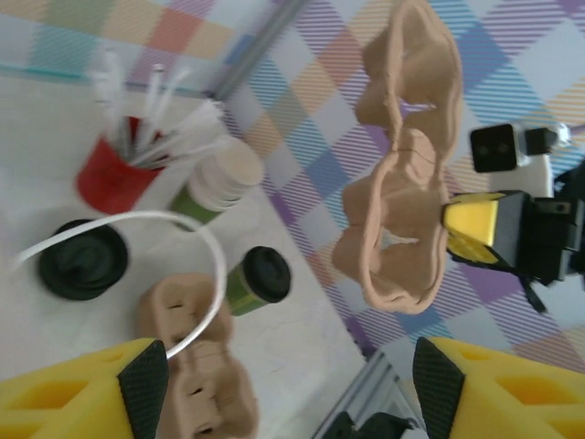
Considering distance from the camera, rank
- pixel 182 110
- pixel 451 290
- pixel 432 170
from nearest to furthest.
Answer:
1. pixel 432 170
2. pixel 451 290
3. pixel 182 110

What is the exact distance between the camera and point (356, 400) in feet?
2.241

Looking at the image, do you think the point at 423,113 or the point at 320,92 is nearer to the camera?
the point at 423,113

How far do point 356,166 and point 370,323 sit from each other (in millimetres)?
358

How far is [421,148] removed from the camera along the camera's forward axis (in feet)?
0.786

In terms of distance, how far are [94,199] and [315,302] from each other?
461mm

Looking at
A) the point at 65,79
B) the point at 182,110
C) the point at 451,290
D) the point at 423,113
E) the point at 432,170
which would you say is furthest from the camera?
the point at 182,110

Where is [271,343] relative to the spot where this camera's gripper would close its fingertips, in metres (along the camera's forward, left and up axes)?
(0.520, 0.029, -0.174)

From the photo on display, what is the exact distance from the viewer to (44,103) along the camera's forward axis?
0.552 m

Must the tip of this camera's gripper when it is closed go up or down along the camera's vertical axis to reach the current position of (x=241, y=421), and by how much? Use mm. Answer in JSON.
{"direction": "down", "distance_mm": 203}

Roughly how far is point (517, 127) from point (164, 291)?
0.403m

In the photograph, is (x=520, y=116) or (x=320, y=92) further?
(x=320, y=92)

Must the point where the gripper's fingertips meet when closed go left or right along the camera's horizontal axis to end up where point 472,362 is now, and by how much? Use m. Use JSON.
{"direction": "right", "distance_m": 0.038}

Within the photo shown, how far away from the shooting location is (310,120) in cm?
81.5

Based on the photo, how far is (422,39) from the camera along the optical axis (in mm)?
256

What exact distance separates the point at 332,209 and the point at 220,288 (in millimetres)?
411

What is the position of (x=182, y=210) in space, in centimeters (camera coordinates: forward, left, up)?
(56.3, 16.4, 1.6)

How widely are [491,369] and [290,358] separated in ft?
1.946

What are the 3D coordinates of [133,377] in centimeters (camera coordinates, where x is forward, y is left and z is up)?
(7.5, 3.2, -3.3)

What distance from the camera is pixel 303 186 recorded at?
855 millimetres

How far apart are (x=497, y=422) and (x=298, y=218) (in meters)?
0.821

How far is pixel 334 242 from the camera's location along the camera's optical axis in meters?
0.838

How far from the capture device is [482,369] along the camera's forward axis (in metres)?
0.071

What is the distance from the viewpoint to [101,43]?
24.01 inches

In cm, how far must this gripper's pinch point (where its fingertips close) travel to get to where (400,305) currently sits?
15.6

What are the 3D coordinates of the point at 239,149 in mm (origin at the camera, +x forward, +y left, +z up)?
(534, 72, 106)

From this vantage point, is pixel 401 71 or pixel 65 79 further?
pixel 65 79
